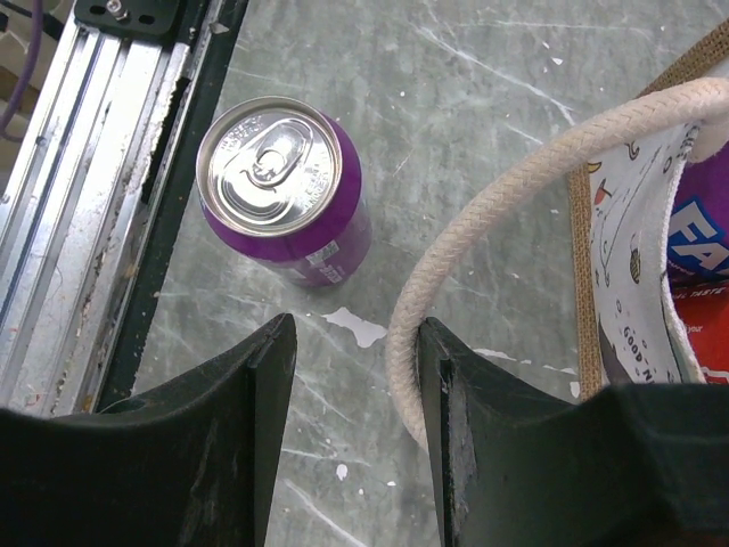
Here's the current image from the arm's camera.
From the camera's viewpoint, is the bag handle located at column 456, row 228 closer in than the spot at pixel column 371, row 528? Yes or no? Yes.
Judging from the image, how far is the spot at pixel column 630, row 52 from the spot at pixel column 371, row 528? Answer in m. My estimate is 0.331 meters.
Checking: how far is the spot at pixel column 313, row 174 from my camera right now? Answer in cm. 16.2 centimeters.
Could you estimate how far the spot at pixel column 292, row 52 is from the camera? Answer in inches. It's about 11.6 inches away.
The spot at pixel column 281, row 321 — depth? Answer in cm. Its depth is about 13.4 centimeters.
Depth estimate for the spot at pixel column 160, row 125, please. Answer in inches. Depth: 11.5 inches.
